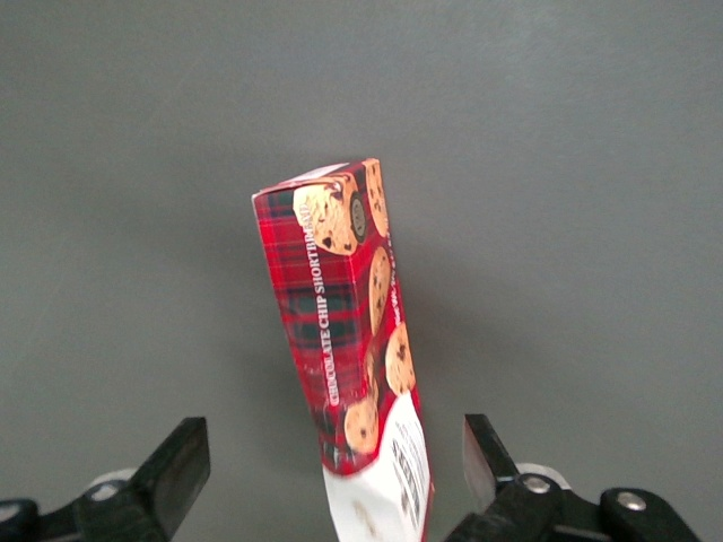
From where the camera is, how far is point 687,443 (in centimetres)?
30.8

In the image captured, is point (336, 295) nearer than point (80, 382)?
Yes

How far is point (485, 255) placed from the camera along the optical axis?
287 mm

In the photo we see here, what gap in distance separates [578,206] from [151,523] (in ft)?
0.88

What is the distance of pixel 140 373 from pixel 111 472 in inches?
4.43

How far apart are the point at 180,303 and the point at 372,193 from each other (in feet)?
0.59

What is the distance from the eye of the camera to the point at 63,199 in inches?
12.43

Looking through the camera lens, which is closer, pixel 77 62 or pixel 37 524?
pixel 37 524

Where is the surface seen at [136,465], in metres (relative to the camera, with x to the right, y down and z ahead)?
(-0.201, 0.167, 0.383)

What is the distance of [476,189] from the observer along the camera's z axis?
0.898ft

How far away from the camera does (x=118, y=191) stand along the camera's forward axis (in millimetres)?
309

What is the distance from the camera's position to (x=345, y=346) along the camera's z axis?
201mm

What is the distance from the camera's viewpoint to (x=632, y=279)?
0.28 metres

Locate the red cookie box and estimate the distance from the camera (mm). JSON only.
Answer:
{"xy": [346, 329], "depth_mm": 199}

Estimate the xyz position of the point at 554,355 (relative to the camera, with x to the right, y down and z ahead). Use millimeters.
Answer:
(131, 54, 303)

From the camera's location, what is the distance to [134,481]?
0.11 m

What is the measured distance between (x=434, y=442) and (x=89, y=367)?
0.943 ft

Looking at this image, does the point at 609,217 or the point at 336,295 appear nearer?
the point at 336,295
